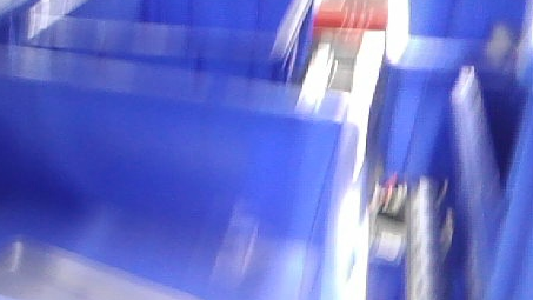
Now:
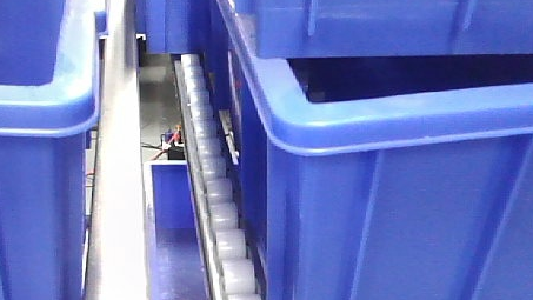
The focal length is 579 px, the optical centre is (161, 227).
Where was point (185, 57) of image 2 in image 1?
[422, 180]
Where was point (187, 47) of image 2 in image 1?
[430, 175]
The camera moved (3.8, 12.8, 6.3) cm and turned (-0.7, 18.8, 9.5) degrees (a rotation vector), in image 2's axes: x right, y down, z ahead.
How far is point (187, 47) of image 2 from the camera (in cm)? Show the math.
Match in image 1: (430, 175)
Lens distortion: small
Without the rotation = (430, 175) rotated by (0.7, -18.8, -9.5) degrees = (213, 148)
Parallax in y = 148 - 47 = 101 px
Pixels from centre = 148 - 227 = -79 px
Depth = (focal length × move down - pixels from centre × move ahead) / parallax = (579 × 12.8 - (-79) × 6.3) / 101 = (7411.2 - (-497.7)) / 101 = 7908.9 / 101 = 78.3 cm
